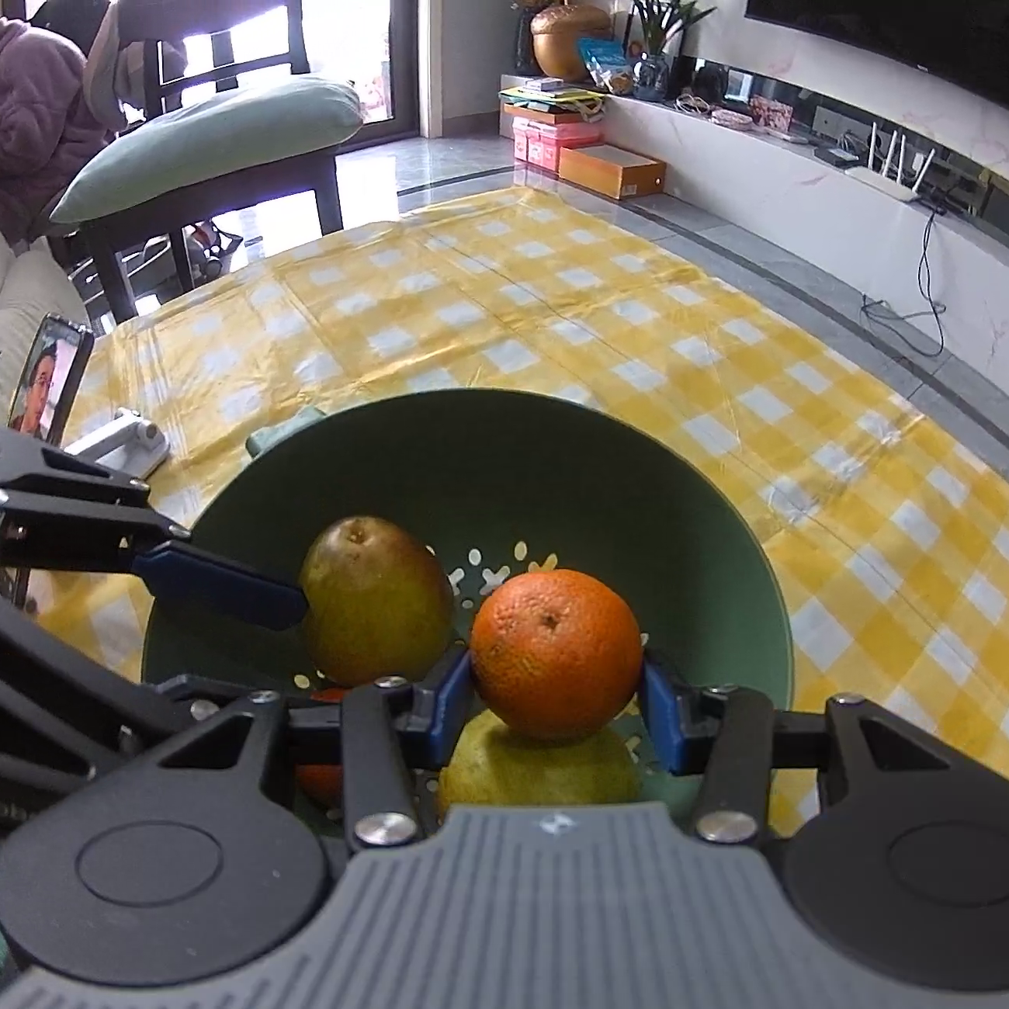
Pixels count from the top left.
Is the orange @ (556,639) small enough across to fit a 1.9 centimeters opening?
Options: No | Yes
No
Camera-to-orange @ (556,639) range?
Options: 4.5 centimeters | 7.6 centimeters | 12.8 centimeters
12.8 centimeters
